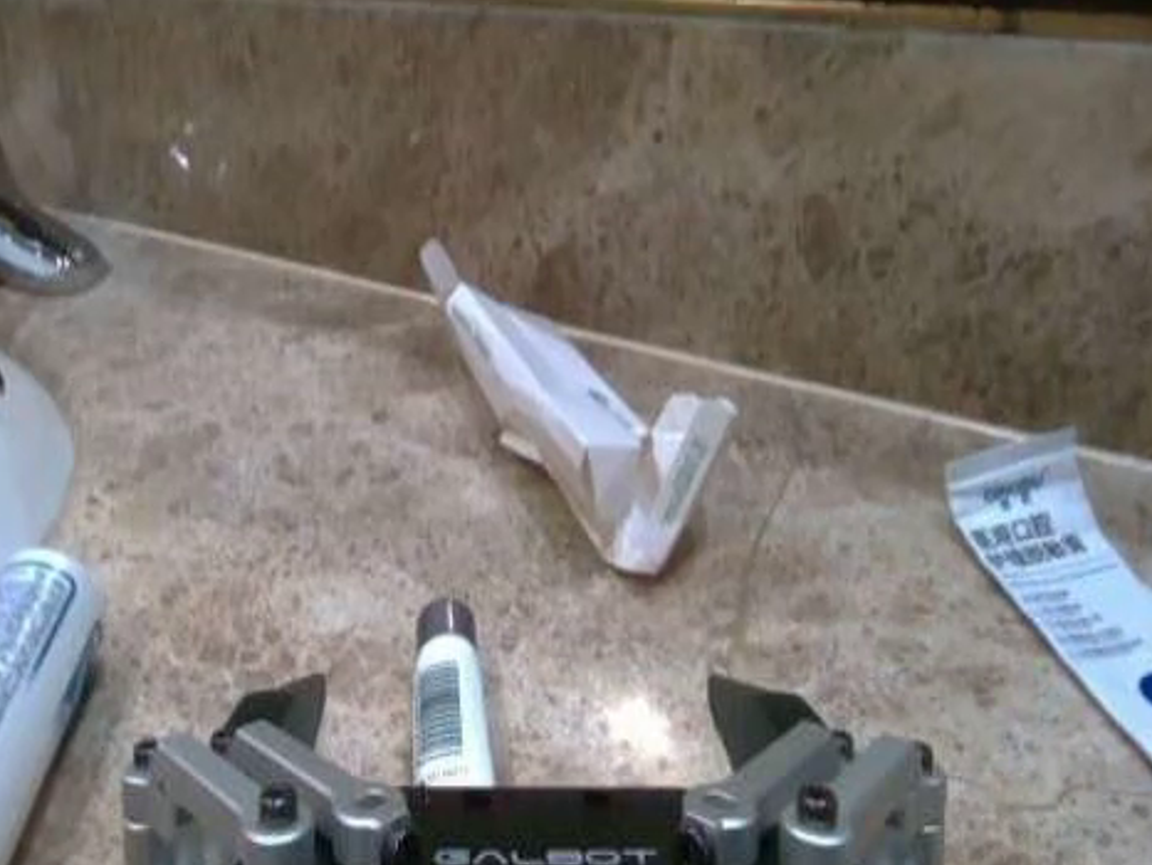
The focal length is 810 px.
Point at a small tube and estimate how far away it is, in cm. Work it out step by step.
Location: (448, 698)
Edge pixels: (413, 695), (483, 691)
Span in the image = √((483 − 413)² + (695 − 691)²) = 70 px
Physical span ≈ 2.1 cm
Distance = focal length × physical span ÷ span in the image = 810 × 2.1 ÷ 70 = 24.3 cm
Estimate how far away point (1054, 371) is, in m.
0.332
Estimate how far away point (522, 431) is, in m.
0.332
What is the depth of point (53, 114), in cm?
56.8
